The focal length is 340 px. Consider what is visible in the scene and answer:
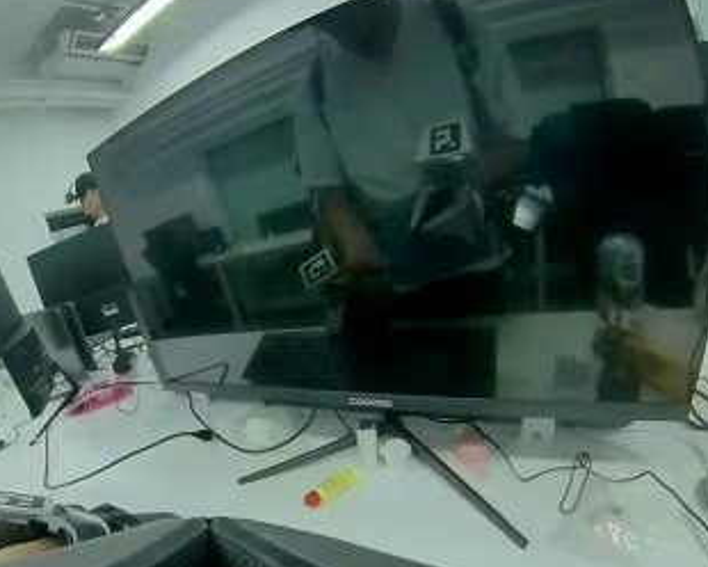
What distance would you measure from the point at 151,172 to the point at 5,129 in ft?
11.90

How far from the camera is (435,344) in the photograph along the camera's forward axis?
0.33 metres

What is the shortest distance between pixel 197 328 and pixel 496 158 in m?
0.36

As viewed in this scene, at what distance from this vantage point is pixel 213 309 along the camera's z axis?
1.271 ft

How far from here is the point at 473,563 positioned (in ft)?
0.89

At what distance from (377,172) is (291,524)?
1.185 feet

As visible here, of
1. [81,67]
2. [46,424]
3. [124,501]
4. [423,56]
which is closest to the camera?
[423,56]

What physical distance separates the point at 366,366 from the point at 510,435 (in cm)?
22.9

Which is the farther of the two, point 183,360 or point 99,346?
point 99,346

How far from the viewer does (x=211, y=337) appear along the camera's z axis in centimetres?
40.1

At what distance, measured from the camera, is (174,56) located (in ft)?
9.59

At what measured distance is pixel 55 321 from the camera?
2.436 feet

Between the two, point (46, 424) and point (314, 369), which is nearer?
point (314, 369)

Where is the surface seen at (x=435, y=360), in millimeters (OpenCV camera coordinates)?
(77, 69, 333)

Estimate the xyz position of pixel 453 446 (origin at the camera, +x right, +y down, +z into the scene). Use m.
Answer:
(0.131, 0.190, 0.413)

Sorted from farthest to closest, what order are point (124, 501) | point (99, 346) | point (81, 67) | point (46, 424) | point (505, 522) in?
1. point (81, 67)
2. point (99, 346)
3. point (46, 424)
4. point (124, 501)
5. point (505, 522)

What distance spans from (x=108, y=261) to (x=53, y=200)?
2661 mm

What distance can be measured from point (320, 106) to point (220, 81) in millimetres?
106

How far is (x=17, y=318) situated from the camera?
548 millimetres

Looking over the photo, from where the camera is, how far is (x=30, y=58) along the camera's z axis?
2.21 meters

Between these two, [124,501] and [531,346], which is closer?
[531,346]

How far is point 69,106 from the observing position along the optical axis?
8.659ft

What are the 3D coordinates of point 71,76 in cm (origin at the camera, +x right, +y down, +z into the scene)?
(-255.0, -228.1, 250.6)
